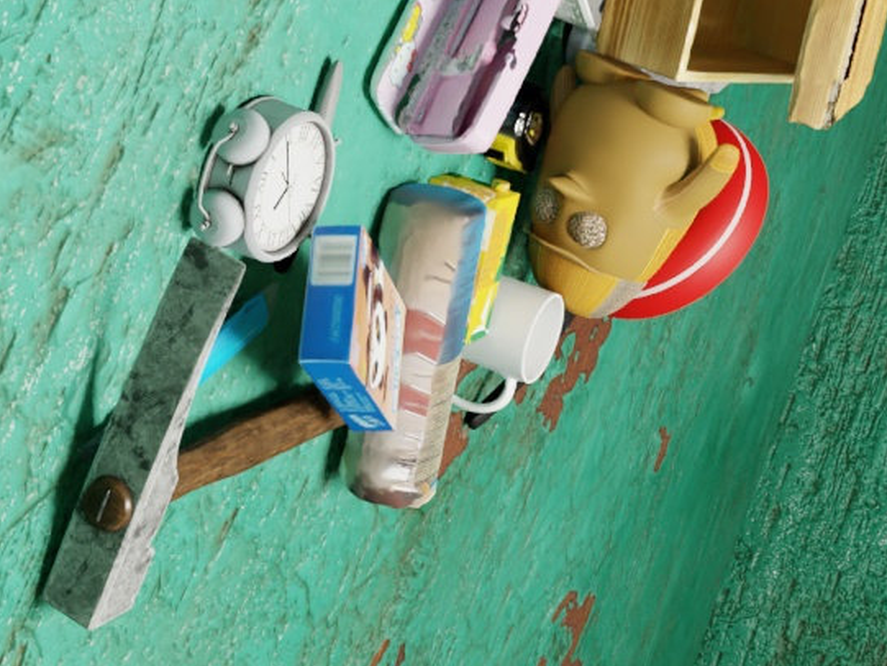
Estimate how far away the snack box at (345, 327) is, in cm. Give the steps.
Edge pixels: (361, 227), (344, 423)
Real size across the view ≈ 12.3 cm
Size in pixels = sqrt((361 - 344)^2 + (423 - 227)^2) = 197 px
Focal length ≈ 1500 px
Distance from the camera = focal length * real size / size in pixels = 1500 * 12.3 / 197 = 93.7 cm
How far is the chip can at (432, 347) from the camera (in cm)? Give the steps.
Edge pixels: (438, 185), (385, 506)
Real size across the view ≈ 23.5 cm
Size in pixels = sqrt((438 - 385)^2 + (506 - 185)^2) = 325 px
Distance from the camera = focal length * real size / size in pixels = 1500 * 23.5 / 325 = 108.5 cm
